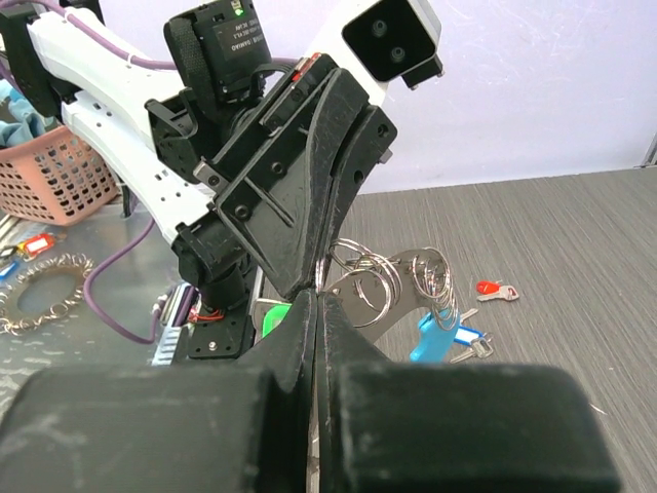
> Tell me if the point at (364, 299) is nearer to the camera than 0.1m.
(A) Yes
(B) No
(B) No
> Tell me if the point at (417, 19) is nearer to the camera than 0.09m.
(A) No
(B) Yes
(A) No
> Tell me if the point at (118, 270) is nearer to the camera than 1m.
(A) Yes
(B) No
(A) Yes
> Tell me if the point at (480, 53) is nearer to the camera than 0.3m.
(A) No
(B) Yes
(A) No
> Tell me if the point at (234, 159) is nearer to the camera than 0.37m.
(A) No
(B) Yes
(B) Yes
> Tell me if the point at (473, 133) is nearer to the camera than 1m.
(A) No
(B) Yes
(B) Yes
